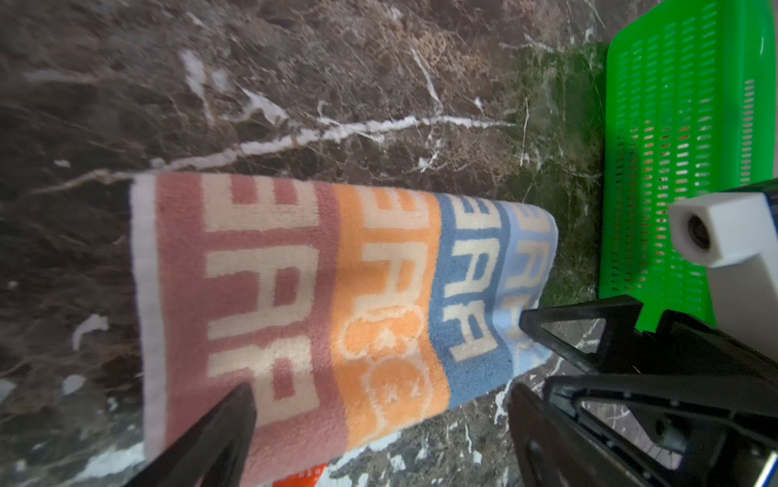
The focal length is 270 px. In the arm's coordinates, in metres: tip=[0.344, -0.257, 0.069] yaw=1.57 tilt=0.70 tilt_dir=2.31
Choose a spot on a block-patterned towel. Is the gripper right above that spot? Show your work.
Block-patterned towel: pixel (347, 296)
Going straight down, the gripper lands at: (325, 353)
Offset right in the image: about 0.009 m
Offset up in the image: about 0.026 m
Image right, in the arm's axes = (cos(yaw), sin(yaw)) = (cos(1.57), sin(1.57)) = (0.001, 1.000)
Image up, in the arm's axes = (-sin(yaw), cos(yaw)) = (-1.000, 0.001)
Move = offset right * image right + offset up * image up = 0.009 * (0.001, 1.000) + 0.026 * (-1.000, 0.001) = (-0.026, 0.009) m
Target = tip + move = (0.344, -0.257) + (-0.026, 0.009) = (0.318, -0.248) m
Length of the move = sqrt((-0.026)^2 + 0.009^2) = 0.028 m
Lined up (within 0.02 m)? 0.028 >= 0.02, so no
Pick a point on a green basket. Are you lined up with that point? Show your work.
Green basket: pixel (690, 68)
Going straight down, the gripper lands at: (325, 353)
Offset right in the image: about 0.314 m
Offset up in the image: about 0.193 m
Image right, in the arm's axes = (cos(yaw), sin(yaw)) = (cos(1.57), sin(1.57)) = (0.001, 1.000)
Image up, in the arm's axes = (-sin(yaw), cos(yaw)) = (-1.000, 0.001)
Move = offset right * image right + offset up * image up = 0.314 * (0.001, 1.000) + 0.193 * (-1.000, 0.001) = (-0.193, 0.314) m
Target = tip + move = (0.344, -0.257) + (-0.193, 0.314) = (0.151, 0.057) m
Length of the move = sqrt((-0.193)^2 + 0.314^2) = 0.369 m
Lined up (within 0.02 m)? 0.369 >= 0.02, so no
